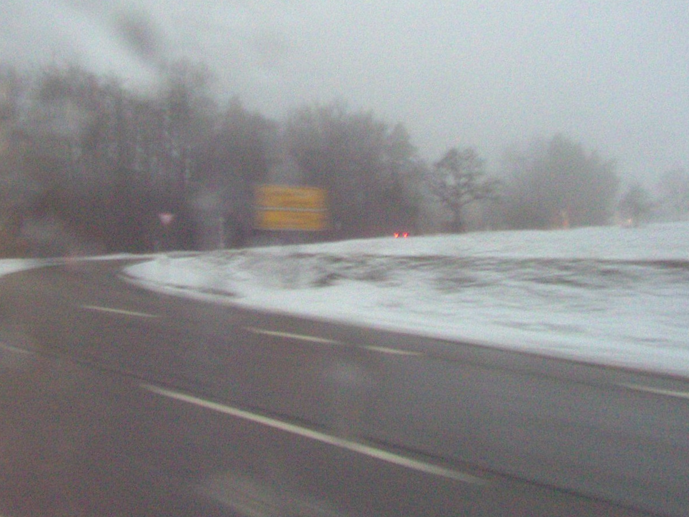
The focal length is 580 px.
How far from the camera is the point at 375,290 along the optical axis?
17612mm

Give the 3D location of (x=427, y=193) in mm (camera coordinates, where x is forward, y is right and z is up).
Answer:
(61239, 8361, 6543)

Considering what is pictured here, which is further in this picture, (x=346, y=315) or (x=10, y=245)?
(x=10, y=245)

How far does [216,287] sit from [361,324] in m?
9.43

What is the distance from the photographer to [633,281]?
13.7m

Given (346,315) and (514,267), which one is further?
(514,267)

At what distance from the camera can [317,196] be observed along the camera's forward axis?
1832 centimetres

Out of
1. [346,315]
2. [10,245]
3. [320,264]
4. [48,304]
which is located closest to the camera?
[346,315]

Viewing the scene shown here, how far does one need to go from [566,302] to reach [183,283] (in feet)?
42.3

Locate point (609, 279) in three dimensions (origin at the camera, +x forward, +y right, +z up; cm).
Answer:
(1400, 580, -44)

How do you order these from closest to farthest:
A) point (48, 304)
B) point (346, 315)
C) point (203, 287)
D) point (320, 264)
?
point (346, 315) → point (48, 304) → point (203, 287) → point (320, 264)

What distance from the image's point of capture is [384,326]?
1093 centimetres

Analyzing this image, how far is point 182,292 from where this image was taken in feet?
58.9

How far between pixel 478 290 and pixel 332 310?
4.23m

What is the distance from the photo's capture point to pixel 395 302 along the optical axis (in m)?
16.2

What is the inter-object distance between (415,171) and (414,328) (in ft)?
165

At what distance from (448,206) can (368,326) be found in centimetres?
5711

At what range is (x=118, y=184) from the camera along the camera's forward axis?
202ft

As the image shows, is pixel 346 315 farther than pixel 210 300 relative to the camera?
No

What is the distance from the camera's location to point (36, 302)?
15164 mm

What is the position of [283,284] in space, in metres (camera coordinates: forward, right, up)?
(20.31, -2.18, -0.90)

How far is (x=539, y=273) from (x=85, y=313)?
10.9 m

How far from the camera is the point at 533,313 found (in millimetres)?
13875
